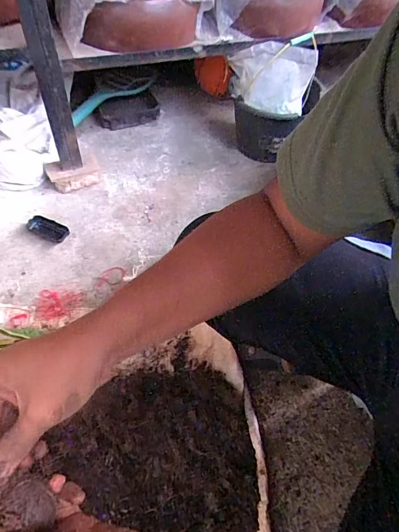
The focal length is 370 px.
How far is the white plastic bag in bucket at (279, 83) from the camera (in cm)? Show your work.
Edge pixels: (229, 61), (317, 61)
Real size ≈ 23.3 cm
Size in pixels = 317 - 229 = 88 px
Distance = focal length · real size / size in pixels = 370 · 23.3 / 88 = 98.0 cm
